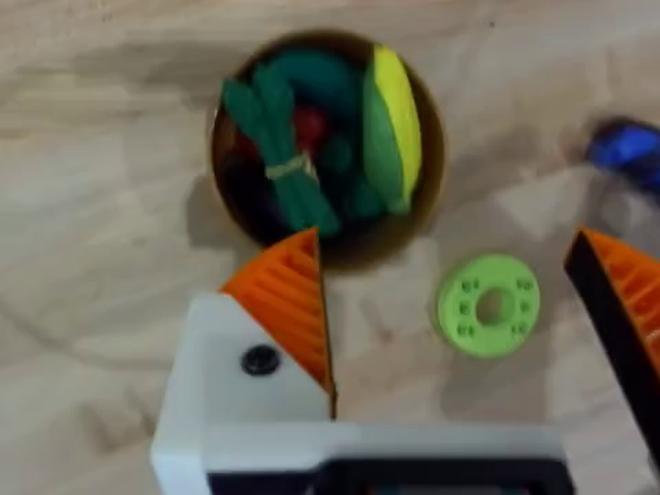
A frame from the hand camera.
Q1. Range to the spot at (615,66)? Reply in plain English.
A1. 0.446 m from the camera.

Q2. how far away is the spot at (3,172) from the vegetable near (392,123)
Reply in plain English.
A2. That's roughly 0.256 m.

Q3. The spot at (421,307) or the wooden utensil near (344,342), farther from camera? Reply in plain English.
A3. This photo doesn't show any wooden utensil.

